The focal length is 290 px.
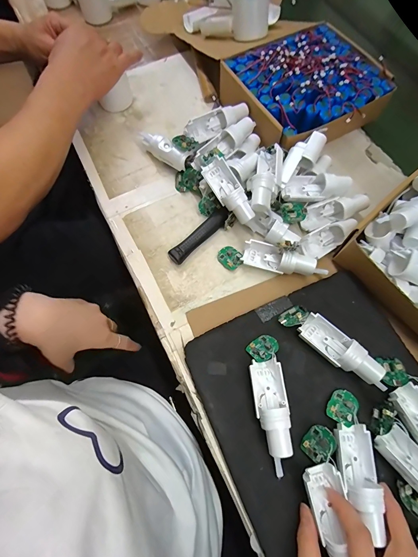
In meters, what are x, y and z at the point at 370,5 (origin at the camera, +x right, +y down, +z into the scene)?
(0.519, -0.879, 0.945)

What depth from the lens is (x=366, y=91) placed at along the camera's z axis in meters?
0.433

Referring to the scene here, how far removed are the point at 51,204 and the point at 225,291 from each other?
459mm

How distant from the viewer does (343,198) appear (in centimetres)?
40.8

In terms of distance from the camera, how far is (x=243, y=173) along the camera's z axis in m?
0.414

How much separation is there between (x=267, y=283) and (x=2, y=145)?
357mm

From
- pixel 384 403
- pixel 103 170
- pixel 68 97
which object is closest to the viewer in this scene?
pixel 384 403

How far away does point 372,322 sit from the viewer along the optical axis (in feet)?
1.180

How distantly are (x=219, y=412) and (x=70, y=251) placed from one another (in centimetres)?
39.9

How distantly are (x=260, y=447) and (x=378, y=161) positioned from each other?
0.456 metres

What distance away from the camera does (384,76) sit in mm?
448

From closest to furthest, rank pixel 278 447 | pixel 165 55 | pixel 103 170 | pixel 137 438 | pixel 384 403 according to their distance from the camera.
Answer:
pixel 278 447 → pixel 384 403 → pixel 137 438 → pixel 103 170 → pixel 165 55

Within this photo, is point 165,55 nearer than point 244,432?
No

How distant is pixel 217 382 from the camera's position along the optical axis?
0.334 meters

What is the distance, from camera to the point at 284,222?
395 mm

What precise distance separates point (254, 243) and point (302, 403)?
206mm

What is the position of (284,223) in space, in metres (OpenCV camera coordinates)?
(0.101, -0.074, 0.394)

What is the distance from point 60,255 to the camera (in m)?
0.541

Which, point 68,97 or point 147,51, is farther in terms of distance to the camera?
point 147,51

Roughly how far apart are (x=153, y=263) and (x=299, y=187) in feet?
0.759

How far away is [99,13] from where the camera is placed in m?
0.602

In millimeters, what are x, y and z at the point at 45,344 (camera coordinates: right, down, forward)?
(-172, 69, 309)
